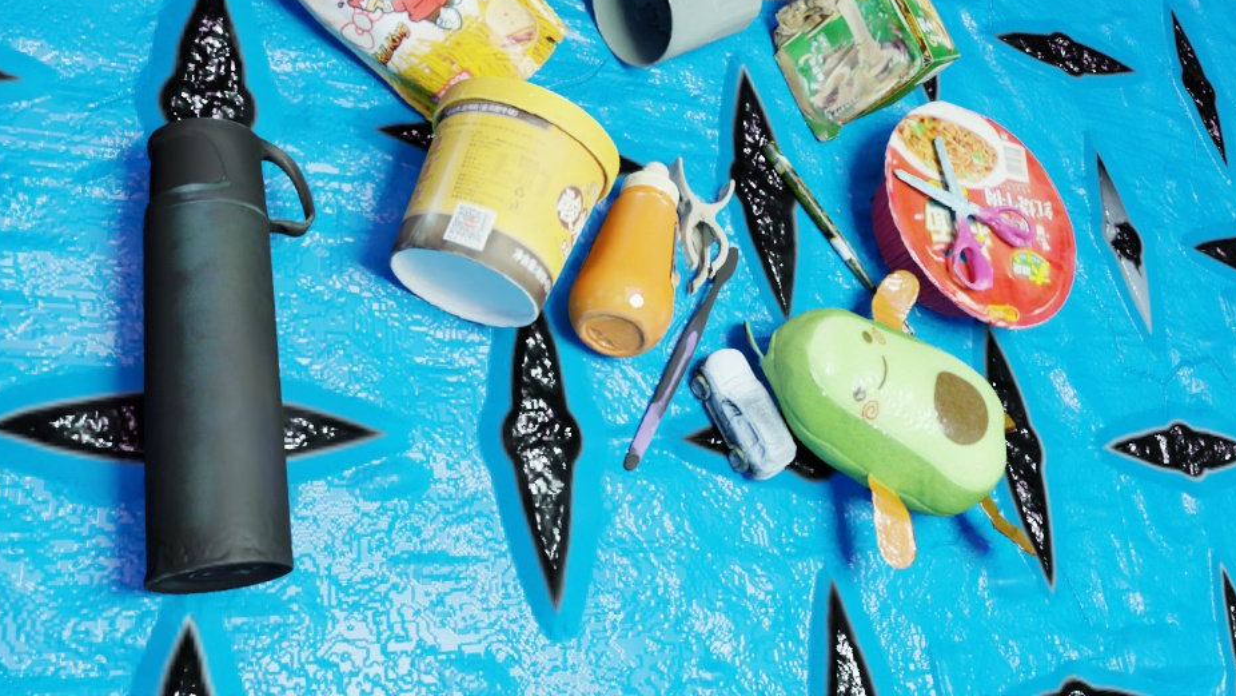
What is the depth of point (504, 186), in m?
0.682
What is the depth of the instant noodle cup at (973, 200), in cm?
97.6
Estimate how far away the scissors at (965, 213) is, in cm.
92.9
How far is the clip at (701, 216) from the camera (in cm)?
86.4
